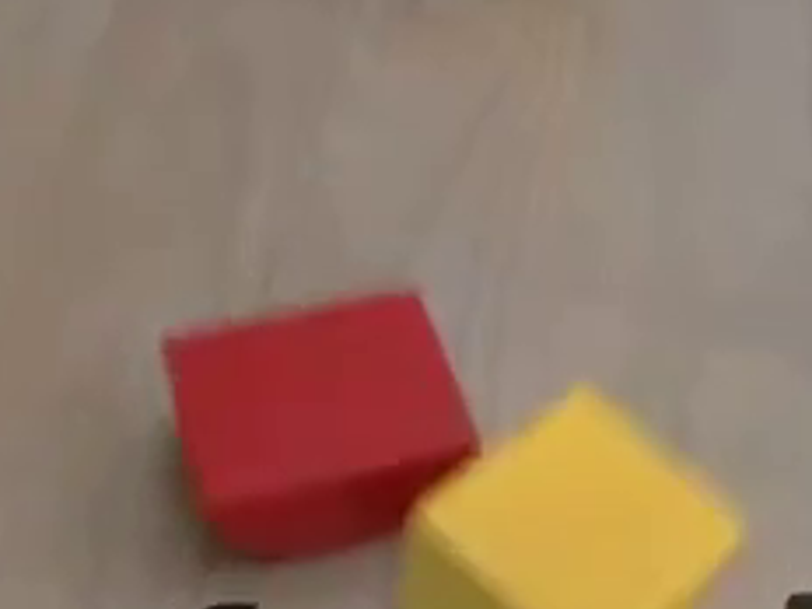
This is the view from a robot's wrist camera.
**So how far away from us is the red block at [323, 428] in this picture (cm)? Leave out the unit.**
15.1

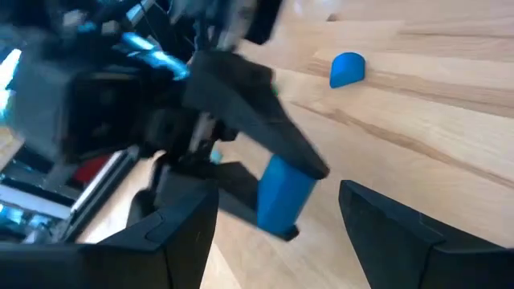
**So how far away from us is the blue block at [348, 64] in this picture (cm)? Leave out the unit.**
28.1

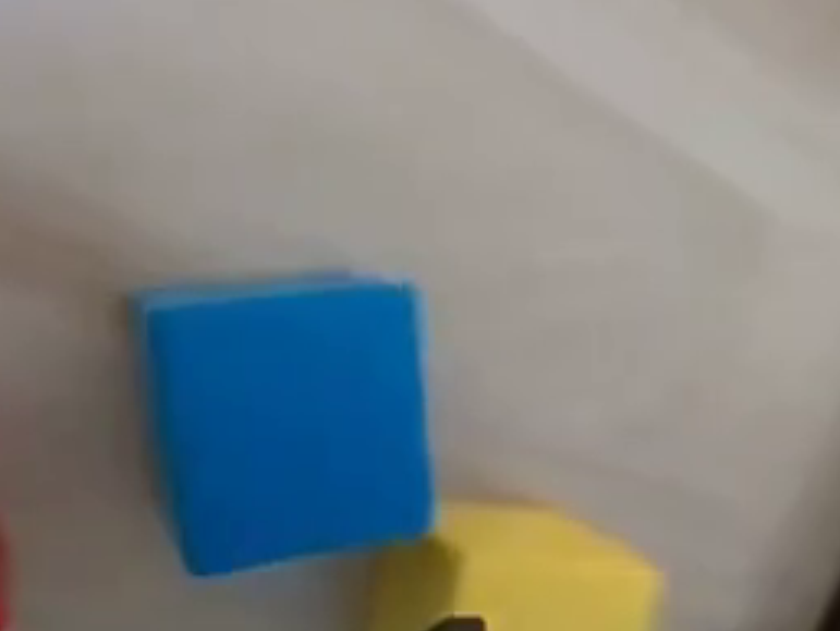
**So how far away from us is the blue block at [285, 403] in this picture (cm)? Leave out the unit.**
11.8

